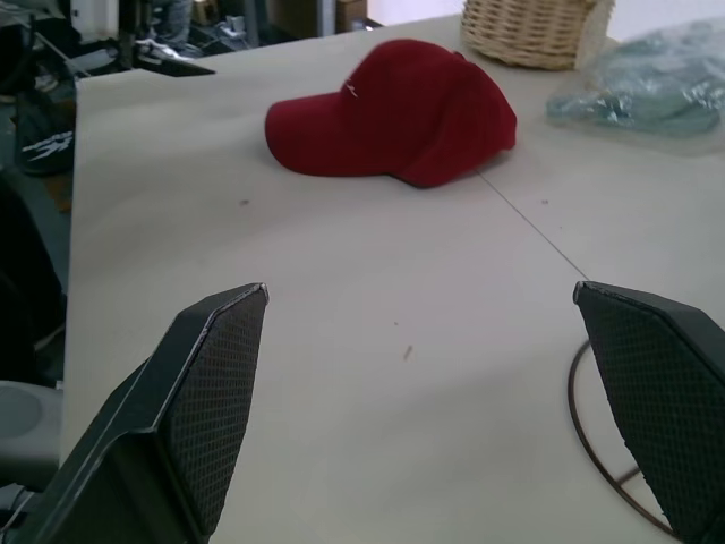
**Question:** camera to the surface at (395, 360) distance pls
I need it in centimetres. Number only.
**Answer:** 30.3

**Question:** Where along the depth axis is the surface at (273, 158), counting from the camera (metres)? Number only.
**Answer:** 0.497

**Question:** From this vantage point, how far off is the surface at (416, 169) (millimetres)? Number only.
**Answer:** 440

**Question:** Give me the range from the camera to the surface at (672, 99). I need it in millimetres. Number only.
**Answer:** 490

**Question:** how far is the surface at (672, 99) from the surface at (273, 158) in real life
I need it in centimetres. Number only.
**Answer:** 44.9

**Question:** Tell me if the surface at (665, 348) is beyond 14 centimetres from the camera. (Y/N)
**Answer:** N

